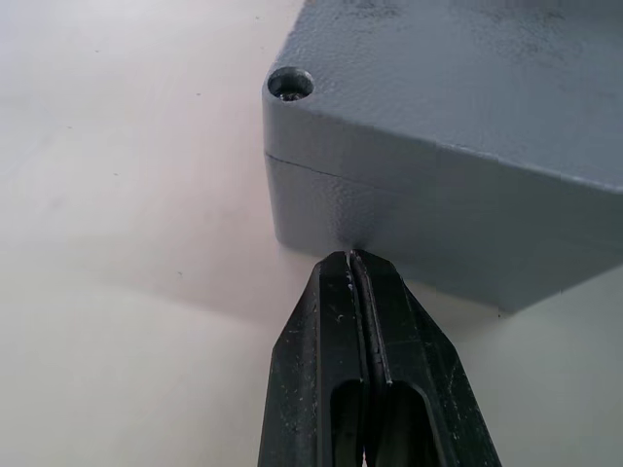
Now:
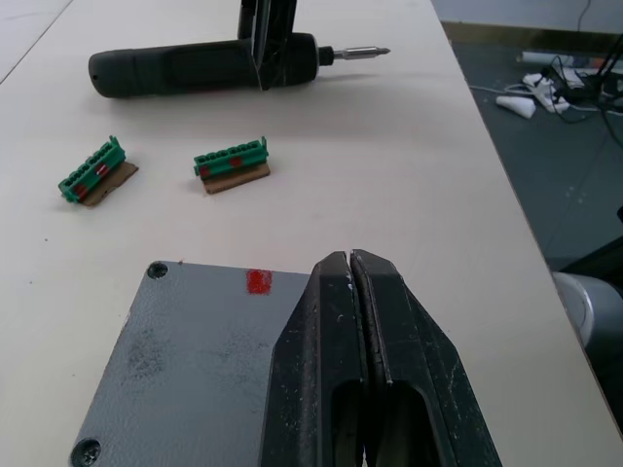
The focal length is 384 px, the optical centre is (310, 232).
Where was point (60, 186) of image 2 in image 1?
out of view
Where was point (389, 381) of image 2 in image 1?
on the gripper
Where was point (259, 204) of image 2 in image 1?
out of view
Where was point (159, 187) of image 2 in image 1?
out of view
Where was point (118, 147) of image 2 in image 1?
out of view
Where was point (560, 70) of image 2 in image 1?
out of view
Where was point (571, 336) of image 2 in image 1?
out of view
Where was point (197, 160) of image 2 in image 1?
out of view
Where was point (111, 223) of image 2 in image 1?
out of view
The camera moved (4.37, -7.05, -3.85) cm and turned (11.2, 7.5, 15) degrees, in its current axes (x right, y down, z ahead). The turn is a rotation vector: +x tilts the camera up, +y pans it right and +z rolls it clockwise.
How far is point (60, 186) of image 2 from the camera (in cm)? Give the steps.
In image 1: out of view, so can't triangulate
Depth ≈ 20.8 cm
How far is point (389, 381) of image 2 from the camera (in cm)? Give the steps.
In image 1: it moves with the camera, so can't triangulate
Depth ≈ 5.7 cm
